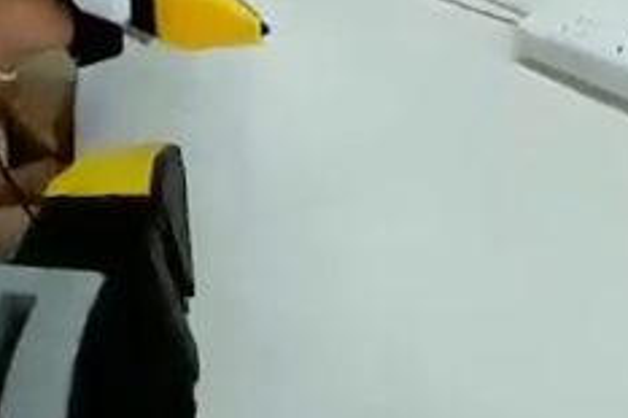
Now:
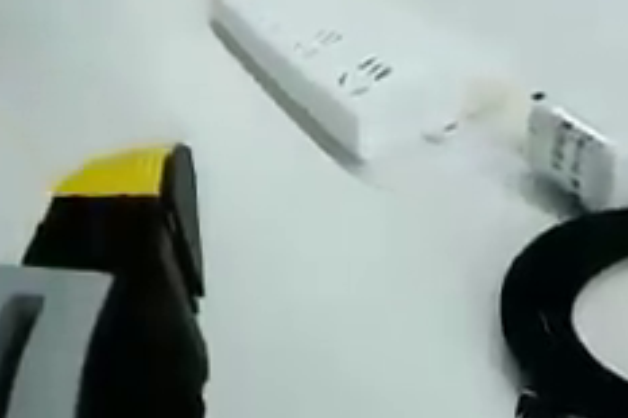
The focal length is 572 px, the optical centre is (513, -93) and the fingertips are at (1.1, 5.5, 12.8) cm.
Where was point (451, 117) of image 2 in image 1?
out of view
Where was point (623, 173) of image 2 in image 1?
out of view
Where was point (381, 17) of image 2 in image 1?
out of view
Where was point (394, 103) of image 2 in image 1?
out of view
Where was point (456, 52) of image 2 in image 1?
out of view
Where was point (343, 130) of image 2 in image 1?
out of view
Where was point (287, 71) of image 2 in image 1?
out of view
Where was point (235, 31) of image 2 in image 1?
[566, 64]
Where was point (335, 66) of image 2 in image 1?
out of view
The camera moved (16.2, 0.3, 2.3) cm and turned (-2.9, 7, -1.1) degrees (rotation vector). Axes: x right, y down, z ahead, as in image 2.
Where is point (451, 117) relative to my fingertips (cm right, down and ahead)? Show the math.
In image 1: out of view, so can't triangulate
Depth ≈ 25.5 cm
Right of the camera ≈ -2.9 cm
Down from the camera ≈ 9.9 cm
From the fingertips = (right, down, depth) − fingertips = (-2.9, 9.9, 25.5) − (1.1, 5.5, 12.8) = (-4.0, 4.4, 12.7) cm
Between the fingers? no
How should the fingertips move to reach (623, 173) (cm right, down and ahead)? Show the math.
In image 1: out of view, so can't triangulate
Depth ≈ 18.7 cm
Right of the camera ≈ 4.0 cm
Down from the camera ≈ 9.6 cm
From the fingertips = (right, down, depth) − fingertips = (4.0, 9.6, 18.7) − (1.1, 5.5, 12.8) = (2.9, 4.1, 5.9) cm
Between the fingers? no
